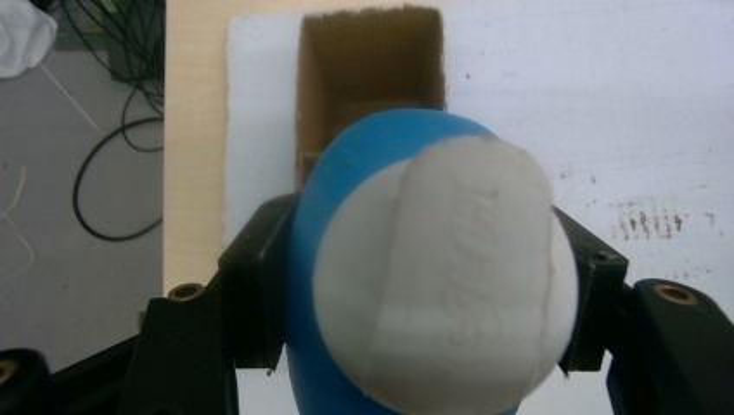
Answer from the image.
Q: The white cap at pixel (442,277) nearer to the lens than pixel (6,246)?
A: yes
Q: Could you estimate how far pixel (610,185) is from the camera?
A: It's roughly 39.5 cm from the lens.
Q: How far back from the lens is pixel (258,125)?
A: That's 43.1 cm.
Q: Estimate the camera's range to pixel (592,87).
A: Around 40.6 cm.
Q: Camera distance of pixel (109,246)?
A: I'd say 114.8 cm.
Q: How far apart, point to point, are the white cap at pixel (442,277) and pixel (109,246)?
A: Looks like 135.9 cm.
